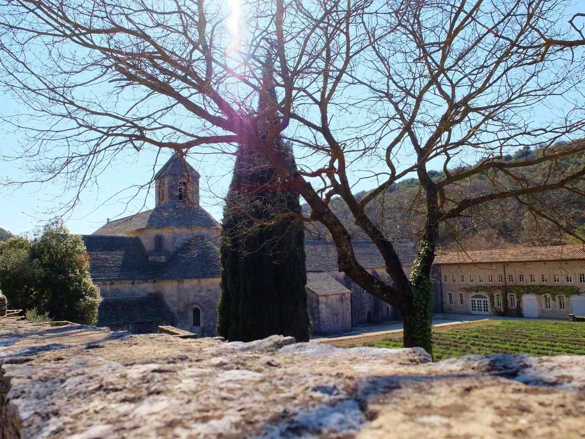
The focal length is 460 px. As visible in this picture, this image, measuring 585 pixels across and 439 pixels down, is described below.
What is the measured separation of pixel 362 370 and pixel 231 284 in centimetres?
1662

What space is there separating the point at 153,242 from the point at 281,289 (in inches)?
501

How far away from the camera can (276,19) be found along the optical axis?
648 centimetres

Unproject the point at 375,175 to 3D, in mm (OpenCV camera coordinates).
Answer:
(1448, -771, 8016)

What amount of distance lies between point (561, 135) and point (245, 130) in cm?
480

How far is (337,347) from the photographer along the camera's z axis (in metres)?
2.72

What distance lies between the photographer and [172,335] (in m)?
4.33

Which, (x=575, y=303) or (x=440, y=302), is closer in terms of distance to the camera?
(x=575, y=303)

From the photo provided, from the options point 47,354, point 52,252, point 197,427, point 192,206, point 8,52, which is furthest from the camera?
point 52,252

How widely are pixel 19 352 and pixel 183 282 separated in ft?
72.2

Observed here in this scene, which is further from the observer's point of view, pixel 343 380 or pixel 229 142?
pixel 229 142

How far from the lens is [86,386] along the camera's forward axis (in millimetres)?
2109

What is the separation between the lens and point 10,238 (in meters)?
20.3

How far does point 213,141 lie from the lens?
721 centimetres

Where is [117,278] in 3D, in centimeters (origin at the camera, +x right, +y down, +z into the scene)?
(-939, 317, 2467)

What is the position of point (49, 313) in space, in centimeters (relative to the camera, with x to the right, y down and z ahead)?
(-899, 348, 1705)

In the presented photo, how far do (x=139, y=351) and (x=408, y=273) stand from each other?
3969 centimetres

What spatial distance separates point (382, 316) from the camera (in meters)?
35.9

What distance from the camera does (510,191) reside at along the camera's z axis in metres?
7.33

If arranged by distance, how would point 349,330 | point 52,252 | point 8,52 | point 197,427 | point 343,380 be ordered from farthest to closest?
point 349,330 → point 52,252 → point 8,52 → point 343,380 → point 197,427

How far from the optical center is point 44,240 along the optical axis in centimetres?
1831

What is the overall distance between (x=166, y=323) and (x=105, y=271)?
4.56 metres
